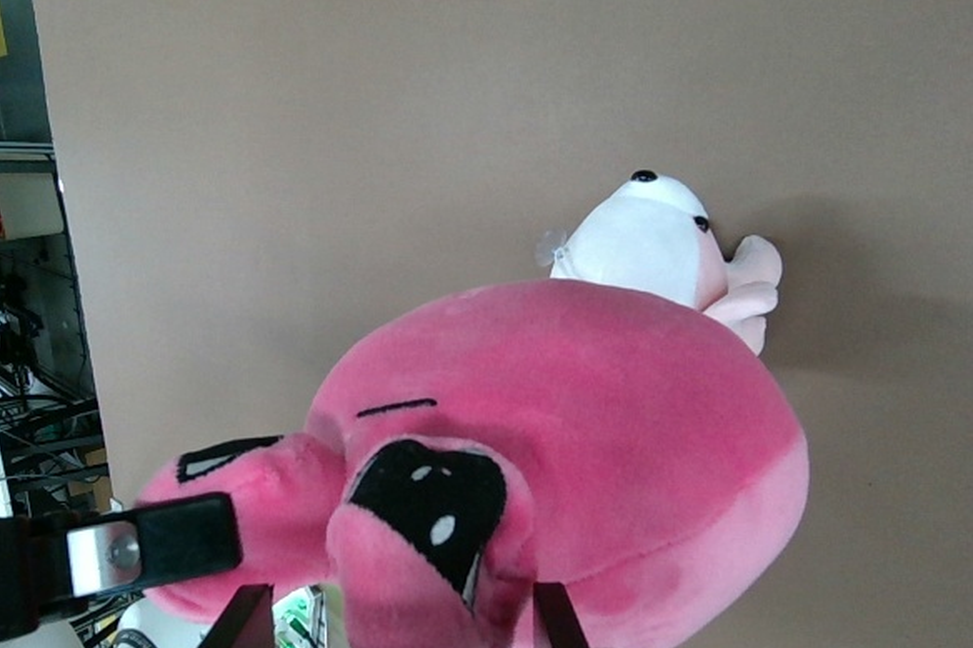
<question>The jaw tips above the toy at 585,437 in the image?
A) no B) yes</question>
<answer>A)</answer>
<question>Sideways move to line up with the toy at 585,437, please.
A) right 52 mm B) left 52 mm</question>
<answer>A)</answer>
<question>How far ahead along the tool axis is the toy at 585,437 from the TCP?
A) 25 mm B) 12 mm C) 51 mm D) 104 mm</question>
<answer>A)</answer>
